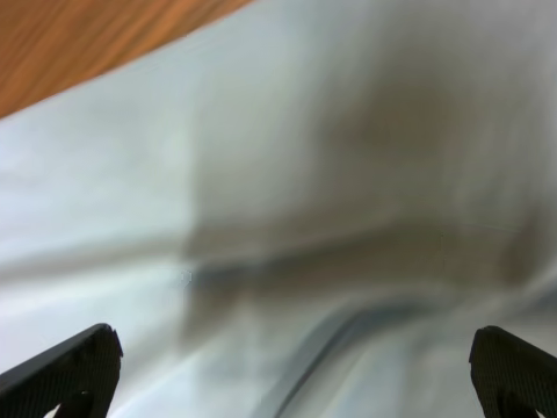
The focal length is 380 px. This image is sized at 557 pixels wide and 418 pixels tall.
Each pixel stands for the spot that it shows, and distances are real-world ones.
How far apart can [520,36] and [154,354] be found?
0.172 metres

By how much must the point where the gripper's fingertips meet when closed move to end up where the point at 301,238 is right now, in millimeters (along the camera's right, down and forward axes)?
(4, -24, 36)

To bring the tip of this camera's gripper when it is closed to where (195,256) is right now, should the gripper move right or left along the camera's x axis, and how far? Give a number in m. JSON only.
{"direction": "left", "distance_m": 0.035}

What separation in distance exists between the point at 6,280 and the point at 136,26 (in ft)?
0.406

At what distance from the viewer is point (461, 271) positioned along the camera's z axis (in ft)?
0.397

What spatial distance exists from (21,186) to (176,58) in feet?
0.276

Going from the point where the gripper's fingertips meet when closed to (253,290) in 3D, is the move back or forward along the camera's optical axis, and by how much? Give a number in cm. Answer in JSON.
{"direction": "forward", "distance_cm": 4.6}

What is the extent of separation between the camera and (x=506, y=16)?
99 mm

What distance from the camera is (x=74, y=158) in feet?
0.468

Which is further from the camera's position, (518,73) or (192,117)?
(192,117)

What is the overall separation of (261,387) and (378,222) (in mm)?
84

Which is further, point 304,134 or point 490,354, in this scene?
point 304,134

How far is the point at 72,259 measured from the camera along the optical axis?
15.6cm

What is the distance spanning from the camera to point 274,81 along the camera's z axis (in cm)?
11.8

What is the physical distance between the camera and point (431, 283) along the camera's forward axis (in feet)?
0.408

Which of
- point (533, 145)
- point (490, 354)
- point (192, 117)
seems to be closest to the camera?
point (490, 354)

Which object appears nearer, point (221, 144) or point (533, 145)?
point (533, 145)

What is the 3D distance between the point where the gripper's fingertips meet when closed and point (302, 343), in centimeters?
5.0

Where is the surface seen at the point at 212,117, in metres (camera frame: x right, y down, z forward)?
(-0.022, -0.030, 0.126)

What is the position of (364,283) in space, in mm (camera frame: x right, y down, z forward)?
(30, 26, 130)

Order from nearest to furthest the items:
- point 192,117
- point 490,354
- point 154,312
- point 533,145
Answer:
point 490,354 → point 533,145 → point 192,117 → point 154,312

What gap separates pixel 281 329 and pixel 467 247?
72 millimetres

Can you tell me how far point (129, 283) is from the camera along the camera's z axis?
0.153m

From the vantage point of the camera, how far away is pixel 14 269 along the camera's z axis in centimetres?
16.5

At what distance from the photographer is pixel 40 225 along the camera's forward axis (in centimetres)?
15.5

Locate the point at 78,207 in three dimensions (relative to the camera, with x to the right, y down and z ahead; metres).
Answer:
(-0.077, -0.001, 0.148)
